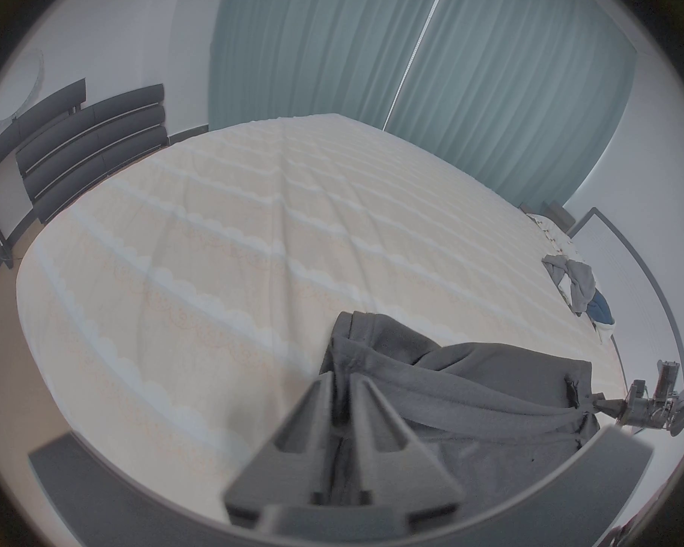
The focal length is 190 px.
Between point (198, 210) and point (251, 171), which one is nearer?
point (198, 210)

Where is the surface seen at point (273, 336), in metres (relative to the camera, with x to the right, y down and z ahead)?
(-0.050, 0.046, 0.133)

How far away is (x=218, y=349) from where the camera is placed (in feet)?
0.375

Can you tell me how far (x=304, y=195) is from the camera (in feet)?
0.861

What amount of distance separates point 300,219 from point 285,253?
0.067m

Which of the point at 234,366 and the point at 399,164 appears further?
the point at 399,164

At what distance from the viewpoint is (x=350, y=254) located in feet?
0.696

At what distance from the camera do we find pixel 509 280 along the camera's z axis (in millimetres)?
307

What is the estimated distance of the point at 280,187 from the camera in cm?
25.0

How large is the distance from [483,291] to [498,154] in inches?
60.53

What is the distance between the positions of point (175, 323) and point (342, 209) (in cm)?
23.3

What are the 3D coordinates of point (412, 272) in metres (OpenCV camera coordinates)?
(0.085, -0.002, 0.227)

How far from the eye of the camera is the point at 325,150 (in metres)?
0.422

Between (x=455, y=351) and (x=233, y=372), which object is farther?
(x=455, y=351)

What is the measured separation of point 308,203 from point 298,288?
13.7 centimetres

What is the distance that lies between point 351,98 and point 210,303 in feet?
5.180

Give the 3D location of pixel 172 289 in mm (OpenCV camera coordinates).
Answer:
(-138, 12, 126)

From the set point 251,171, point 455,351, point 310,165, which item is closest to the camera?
point 455,351

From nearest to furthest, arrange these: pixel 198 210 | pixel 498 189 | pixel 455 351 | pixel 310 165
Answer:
pixel 455 351
pixel 198 210
pixel 310 165
pixel 498 189

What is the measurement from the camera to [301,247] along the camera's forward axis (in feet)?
0.649

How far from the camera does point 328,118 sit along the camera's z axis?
2.644ft

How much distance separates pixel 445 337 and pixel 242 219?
253mm

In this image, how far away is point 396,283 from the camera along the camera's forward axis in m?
0.207
